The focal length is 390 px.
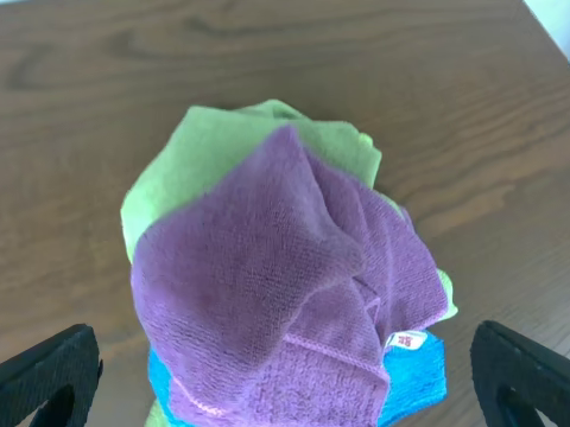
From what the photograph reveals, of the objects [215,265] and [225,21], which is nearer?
[215,265]

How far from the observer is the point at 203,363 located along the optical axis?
161 millimetres

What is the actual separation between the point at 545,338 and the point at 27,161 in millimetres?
448

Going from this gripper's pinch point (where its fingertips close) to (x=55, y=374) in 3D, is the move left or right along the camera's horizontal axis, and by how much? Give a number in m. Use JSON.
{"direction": "left", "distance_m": 0.046}

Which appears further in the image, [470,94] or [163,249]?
[470,94]

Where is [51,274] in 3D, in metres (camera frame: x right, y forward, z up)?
(-0.173, 0.282, -0.045)

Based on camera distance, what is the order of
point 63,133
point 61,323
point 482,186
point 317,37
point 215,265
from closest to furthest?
1. point 215,265
2. point 61,323
3. point 63,133
4. point 482,186
5. point 317,37

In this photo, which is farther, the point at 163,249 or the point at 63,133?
the point at 63,133

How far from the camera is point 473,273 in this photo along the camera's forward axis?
32.9cm

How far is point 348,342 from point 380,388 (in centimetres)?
3.3

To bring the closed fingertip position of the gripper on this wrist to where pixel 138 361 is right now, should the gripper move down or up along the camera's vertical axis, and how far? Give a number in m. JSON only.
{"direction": "down", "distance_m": 0.071}

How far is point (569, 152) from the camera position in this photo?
15.24 inches

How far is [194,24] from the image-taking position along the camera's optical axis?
0.375m

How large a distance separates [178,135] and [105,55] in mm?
156

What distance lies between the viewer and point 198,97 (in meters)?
0.348

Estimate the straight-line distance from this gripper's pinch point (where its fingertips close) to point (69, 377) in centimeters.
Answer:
4.7

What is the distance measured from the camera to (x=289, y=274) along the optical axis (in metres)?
0.162

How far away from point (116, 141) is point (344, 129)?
0.635 feet

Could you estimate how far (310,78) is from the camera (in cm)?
37.2

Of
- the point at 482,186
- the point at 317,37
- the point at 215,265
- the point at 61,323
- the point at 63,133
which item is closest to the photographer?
the point at 215,265

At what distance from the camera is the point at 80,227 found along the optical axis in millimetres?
295

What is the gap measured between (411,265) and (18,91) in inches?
13.68

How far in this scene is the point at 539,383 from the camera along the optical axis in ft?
0.230

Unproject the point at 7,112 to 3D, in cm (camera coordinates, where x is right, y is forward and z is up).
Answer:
(-23.4, 31.8, 8.6)

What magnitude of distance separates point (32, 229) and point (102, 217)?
0.052 m

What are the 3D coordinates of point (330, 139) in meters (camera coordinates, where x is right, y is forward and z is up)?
(0.030, 0.254, 0.049)

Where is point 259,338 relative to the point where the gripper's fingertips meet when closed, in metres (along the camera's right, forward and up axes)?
(-0.009, 0.064, -0.017)
